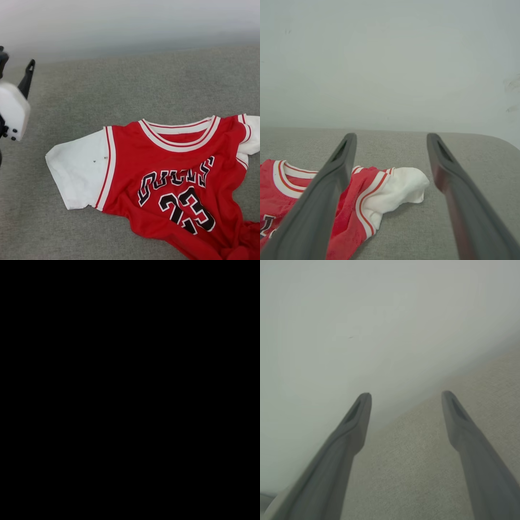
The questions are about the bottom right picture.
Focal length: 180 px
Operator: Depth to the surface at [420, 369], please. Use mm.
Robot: Around 504 mm.
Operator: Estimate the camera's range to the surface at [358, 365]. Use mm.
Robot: Around 456 mm.
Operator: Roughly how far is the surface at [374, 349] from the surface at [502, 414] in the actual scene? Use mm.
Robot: Around 315 mm.
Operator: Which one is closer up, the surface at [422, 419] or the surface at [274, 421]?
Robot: The surface at [422, 419].
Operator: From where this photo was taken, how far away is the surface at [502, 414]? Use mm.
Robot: Around 286 mm.
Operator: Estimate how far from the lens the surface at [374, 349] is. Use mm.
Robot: Around 442 mm.
